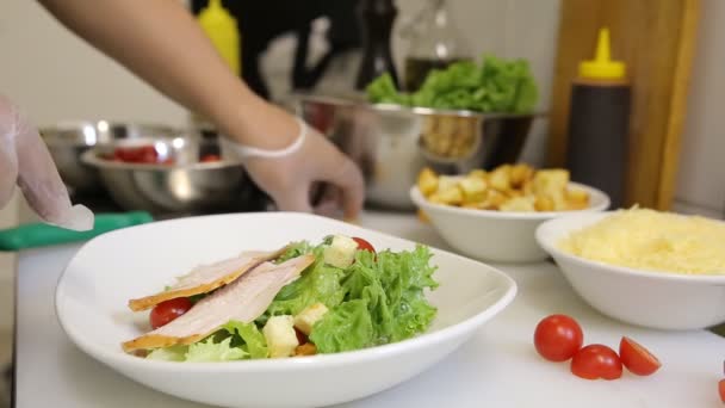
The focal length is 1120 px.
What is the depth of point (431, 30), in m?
1.257
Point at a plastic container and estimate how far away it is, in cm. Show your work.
Position in the image: (600, 123)
Endpoints: (600, 30), (612, 206)
Size in pixels = sqrt((612 - 600)**2 + (206 - 30)**2) = 176 px
True size ~ 16.3 cm
Distance from the camera = focal length * true size / size in pixels = 1120 * 16.3 / 176 = 103.7 cm
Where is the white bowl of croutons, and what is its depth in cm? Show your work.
Position in the image: (501, 208)
Endpoints: (422, 212), (608, 203)
Size in pixels = sqrt((608 - 422)**2 + (212 - 203)**2) = 186 px
True size ~ 15.7 cm
Distance from the camera = focal length * true size / size in pixels = 1120 * 15.7 / 186 = 94.5 cm
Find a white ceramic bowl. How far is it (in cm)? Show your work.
Position in the image: (496, 228)
Endpoints: (437, 228), (608, 204)
Size in pixels = sqrt((608 - 437)**2 + (228 - 204)**2) = 173 px
True size ~ 14.4 cm
Distance from the camera = focal length * true size / size in pixels = 1120 * 14.4 / 173 = 93.2 cm
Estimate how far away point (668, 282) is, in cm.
75.9
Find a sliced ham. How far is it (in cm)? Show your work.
Position in the image: (225, 304)
Endpoints: (125, 350), (314, 259)
Size in pixels = sqrt((314 - 125)**2 + (350 - 259)**2) = 210 px
True size ~ 13.3 cm
Distance from the camera = focal length * true size / size in pixels = 1120 * 13.3 / 210 = 70.9 cm
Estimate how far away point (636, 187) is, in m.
1.062
